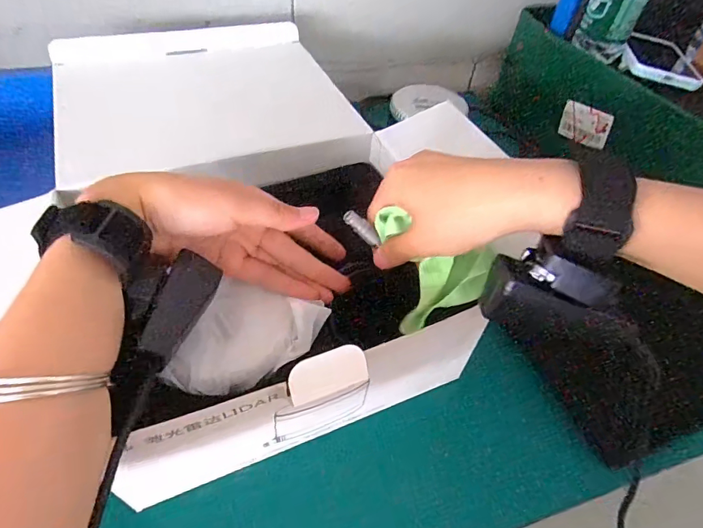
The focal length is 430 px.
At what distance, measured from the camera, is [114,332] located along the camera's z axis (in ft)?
0.745

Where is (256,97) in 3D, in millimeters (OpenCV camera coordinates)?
(-98, -171, 447)

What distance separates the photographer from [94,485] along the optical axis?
0.645 feet

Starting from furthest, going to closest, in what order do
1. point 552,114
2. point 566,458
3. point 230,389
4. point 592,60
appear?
point 552,114 → point 592,60 → point 566,458 → point 230,389

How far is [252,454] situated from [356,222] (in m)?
0.186

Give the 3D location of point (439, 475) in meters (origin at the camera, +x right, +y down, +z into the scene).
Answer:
(0.087, 0.208, 0.429)

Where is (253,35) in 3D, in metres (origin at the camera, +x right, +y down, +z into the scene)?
(-0.115, -0.269, 0.513)

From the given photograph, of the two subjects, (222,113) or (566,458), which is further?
(222,113)

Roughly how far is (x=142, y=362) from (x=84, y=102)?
0.962 ft

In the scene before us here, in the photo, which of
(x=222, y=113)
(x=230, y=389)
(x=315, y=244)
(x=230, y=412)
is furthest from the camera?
(x=222, y=113)

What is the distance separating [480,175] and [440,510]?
1.165 ft

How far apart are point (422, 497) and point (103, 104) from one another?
1.602 ft

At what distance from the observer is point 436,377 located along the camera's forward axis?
1.197ft

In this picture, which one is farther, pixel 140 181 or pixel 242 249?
pixel 242 249

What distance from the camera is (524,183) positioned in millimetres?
214

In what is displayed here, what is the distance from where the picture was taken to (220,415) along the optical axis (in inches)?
9.41

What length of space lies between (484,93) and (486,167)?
0.528m

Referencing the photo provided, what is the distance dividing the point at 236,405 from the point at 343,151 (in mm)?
267

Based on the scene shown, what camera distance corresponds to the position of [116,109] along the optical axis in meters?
0.405

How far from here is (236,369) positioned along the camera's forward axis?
0.272 meters

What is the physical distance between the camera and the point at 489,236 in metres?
0.232

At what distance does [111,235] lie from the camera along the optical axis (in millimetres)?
234

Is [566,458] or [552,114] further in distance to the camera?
[552,114]
